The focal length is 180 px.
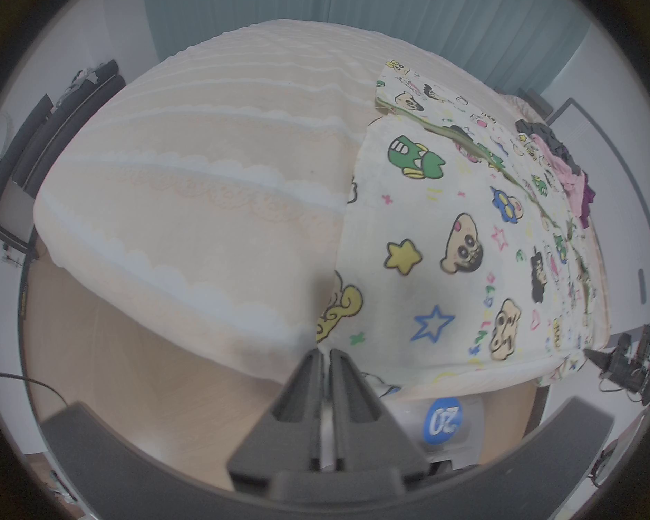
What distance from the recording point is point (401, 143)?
0.128 metres

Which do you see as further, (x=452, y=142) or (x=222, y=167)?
(x=452, y=142)

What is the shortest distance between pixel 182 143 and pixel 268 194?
10.9cm

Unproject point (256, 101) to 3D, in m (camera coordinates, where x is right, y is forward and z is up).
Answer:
(-0.069, 0.138, 0.162)

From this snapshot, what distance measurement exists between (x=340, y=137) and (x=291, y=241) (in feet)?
0.330

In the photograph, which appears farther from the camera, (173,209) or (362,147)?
(362,147)

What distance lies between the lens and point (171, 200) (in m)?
0.094

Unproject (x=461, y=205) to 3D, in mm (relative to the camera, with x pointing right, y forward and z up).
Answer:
(104, 113, 41)

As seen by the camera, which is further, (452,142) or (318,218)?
(452,142)

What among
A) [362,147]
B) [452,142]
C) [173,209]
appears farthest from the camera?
[452,142]

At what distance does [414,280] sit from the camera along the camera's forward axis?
0.319 feet

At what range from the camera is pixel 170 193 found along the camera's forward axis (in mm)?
96

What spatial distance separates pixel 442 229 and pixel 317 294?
9.0 centimetres

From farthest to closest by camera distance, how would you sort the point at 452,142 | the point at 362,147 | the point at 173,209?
1. the point at 452,142
2. the point at 362,147
3. the point at 173,209

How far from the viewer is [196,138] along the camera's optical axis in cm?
11.6

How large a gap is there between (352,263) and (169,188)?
0.447 ft

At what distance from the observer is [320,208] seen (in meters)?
0.106

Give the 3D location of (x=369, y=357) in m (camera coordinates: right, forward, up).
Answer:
(0.025, 0.090, -0.054)

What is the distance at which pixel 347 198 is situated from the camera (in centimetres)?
11.0

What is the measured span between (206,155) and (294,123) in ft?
0.253

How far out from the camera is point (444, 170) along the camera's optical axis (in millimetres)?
124

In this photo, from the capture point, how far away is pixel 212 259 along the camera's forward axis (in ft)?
0.287

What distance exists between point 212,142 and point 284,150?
6.4 cm
